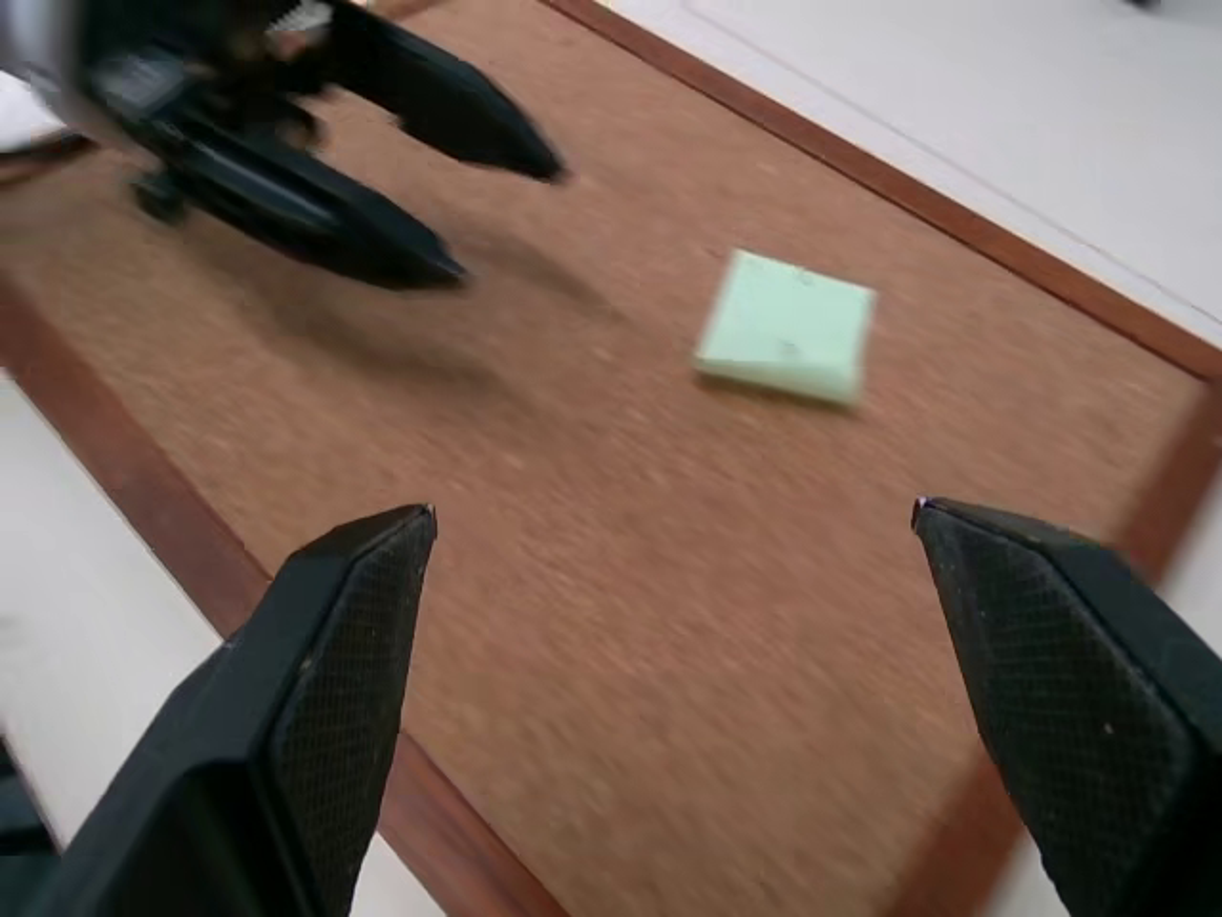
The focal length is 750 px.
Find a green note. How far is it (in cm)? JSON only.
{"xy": [787, 329], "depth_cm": 25.3}
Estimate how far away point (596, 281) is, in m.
0.259
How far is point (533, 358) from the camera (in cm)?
23.9
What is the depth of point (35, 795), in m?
0.170
